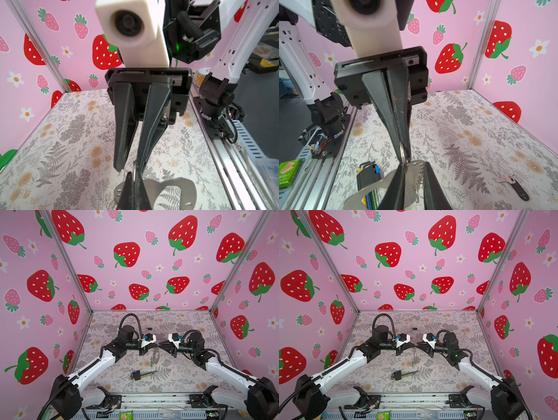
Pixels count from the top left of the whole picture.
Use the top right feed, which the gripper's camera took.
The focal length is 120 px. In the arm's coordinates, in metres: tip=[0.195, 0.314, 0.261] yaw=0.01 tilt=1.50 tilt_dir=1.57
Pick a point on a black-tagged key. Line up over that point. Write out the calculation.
Black-tagged key: pixel (515, 185)
Where the gripper would land: (412, 173)
Error right in the image: about 0.295 m
Error up in the image: about 0.107 m (as if seen from straight overhead; perspective puts the point's pixel below the landing spot)
Image right, in the arm's axes = (cos(yaw), sin(yaw)) = (cos(0.01), sin(0.01)) = (1.000, 0.010)
Image up, in the arm's axes = (-sin(yaw), cos(yaw)) = (-0.010, 1.000)
Move = error right * image right + error up * image up = 0.295 * (1.000, 0.010) + 0.107 * (-0.010, 1.000) = (0.294, 0.110) m
Target = tip + move = (0.195, 0.314) + (0.294, 0.110) = (0.489, 0.424) m
Distance to move = sqrt(0.294^2 + 0.110^2) = 0.314 m
Lined up before moving (within 0.02 m)? 0.314 >= 0.02, so no
